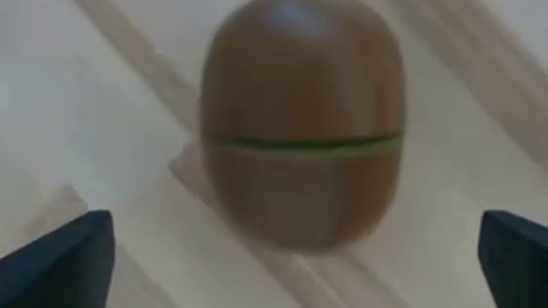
### How should the jaws travel relative to themselves to get to the brown kiwi located at x=300, y=115?
2 mm left, 19 mm up and 17 mm forward

